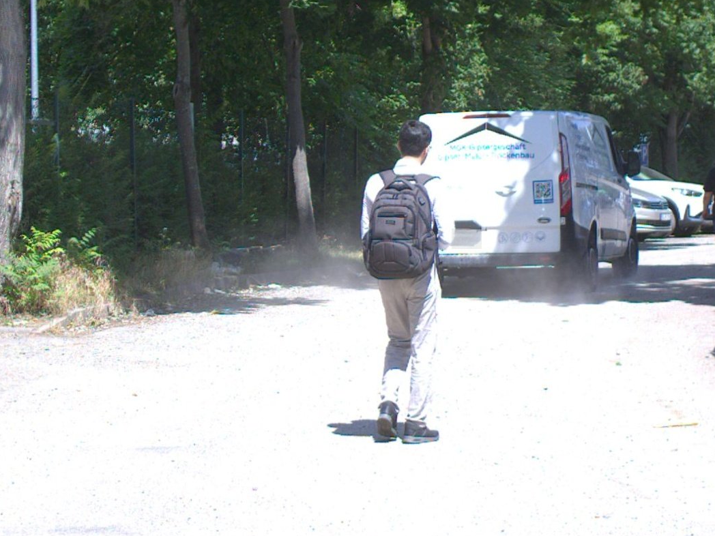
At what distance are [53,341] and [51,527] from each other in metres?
9.83

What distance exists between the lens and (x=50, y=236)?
22673mm

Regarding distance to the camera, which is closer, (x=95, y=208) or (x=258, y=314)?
(x=258, y=314)

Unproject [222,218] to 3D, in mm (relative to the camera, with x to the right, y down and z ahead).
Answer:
(-1595, -578, 27557)

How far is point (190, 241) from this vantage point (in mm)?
27750

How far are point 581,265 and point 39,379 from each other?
28.7 ft

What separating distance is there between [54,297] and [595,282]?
645 cm

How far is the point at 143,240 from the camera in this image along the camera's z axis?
26.6m

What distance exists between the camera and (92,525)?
1013 cm

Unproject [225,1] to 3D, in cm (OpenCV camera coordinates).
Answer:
(-184, -370, 3253)

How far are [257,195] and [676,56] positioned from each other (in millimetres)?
23336

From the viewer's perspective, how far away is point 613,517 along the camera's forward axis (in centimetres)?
1049

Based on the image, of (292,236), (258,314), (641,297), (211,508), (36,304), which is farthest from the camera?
(292,236)

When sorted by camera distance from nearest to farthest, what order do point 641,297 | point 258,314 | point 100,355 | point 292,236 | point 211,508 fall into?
point 211,508 < point 100,355 < point 258,314 < point 641,297 < point 292,236

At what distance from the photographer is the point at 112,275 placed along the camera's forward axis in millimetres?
22351

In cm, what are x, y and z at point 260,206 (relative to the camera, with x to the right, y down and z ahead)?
(-132, -83, 3176)

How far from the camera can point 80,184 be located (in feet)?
79.4

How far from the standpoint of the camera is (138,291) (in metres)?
23.0

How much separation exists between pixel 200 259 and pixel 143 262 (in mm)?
796

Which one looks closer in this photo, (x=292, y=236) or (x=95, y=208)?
(x=95, y=208)

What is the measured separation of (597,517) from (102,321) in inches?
444

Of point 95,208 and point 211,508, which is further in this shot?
point 95,208

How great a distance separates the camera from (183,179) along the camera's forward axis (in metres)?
28.2
